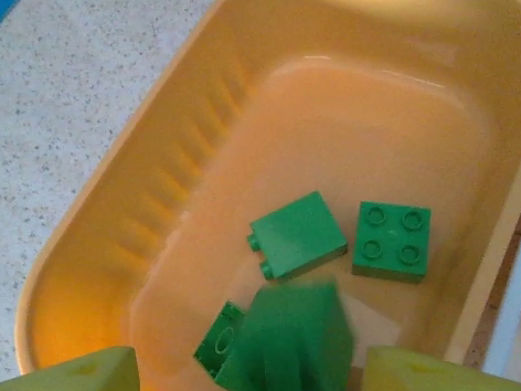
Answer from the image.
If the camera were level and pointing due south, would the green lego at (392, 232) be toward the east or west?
west
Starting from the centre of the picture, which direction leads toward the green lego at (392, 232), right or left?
right
